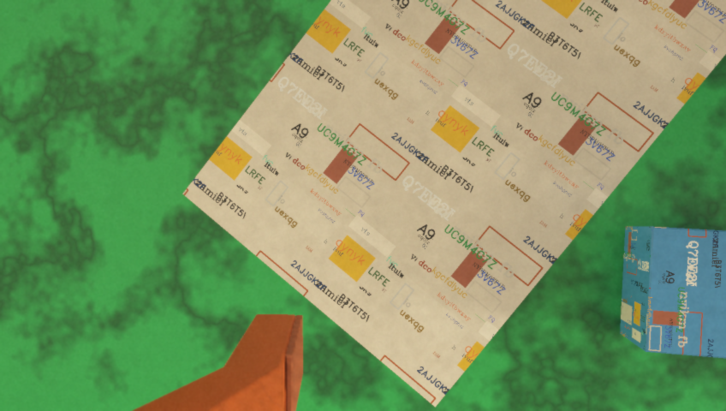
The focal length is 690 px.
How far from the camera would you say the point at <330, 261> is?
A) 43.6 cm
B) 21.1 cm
A)
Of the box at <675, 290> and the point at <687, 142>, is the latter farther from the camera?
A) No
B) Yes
B)
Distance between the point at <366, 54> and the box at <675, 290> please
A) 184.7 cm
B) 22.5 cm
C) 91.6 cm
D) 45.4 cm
B)
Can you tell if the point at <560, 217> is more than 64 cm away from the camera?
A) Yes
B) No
B)
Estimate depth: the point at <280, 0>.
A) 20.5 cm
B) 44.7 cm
B)
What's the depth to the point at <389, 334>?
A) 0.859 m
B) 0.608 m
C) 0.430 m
C)
